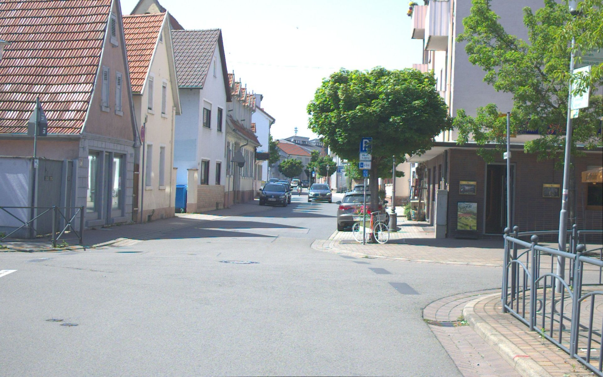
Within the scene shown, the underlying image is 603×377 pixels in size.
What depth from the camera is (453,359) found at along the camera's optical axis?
9998 mm

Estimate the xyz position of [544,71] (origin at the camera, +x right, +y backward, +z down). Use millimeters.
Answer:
(6172, -27091, -2823)

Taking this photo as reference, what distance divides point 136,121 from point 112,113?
10.3 ft

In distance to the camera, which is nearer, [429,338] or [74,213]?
[429,338]

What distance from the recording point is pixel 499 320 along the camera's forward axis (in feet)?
41.5

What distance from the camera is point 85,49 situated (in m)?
32.7

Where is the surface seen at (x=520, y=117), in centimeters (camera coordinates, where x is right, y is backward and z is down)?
(538, -2621, -163)

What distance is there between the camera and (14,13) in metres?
34.6

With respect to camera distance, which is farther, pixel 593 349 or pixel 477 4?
pixel 477 4

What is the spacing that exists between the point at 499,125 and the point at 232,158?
31952mm

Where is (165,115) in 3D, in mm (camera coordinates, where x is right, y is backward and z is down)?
(-5083, -40887, -2610)

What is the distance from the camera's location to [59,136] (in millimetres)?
30962

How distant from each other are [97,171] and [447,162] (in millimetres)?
14232

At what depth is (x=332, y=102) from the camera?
1230 inches

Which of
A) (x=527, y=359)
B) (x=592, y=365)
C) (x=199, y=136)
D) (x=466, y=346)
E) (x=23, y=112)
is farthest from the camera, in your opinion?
(x=199, y=136)

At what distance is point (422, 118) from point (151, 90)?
38.6 feet

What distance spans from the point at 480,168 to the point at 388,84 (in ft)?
14.8

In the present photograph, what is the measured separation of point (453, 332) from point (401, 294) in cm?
359

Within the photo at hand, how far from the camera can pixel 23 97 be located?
32.1 meters

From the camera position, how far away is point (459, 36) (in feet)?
111

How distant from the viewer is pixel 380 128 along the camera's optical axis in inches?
1178

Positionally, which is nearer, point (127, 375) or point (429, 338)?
point (127, 375)

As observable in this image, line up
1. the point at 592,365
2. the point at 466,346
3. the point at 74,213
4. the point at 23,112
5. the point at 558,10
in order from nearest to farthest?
the point at 592,365 < the point at 466,346 < the point at 558,10 < the point at 74,213 < the point at 23,112
